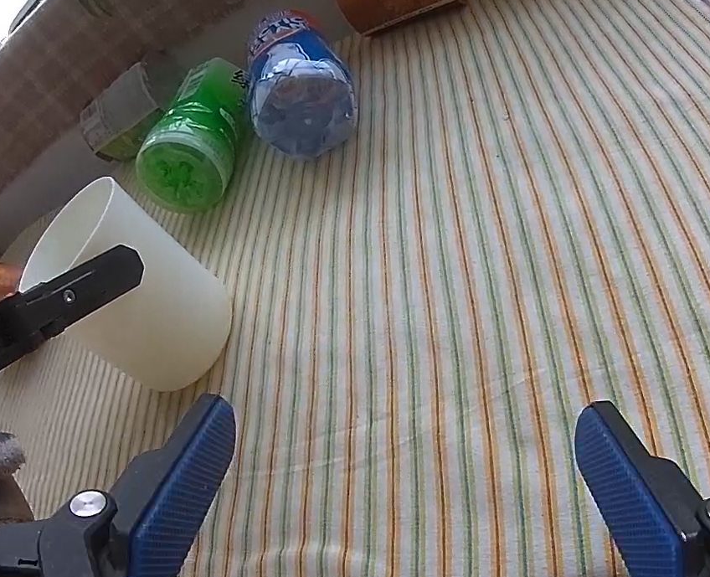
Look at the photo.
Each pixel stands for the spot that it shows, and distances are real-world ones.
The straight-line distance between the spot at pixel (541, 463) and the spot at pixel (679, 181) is 13.2 centimeters.
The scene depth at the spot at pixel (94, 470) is 26.7 centimeters.
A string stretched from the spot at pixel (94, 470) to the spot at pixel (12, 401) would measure 16.8 centimeters.
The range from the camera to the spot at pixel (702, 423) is 13.6 centimeters.
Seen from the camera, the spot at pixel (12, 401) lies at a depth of 36.4 centimeters.
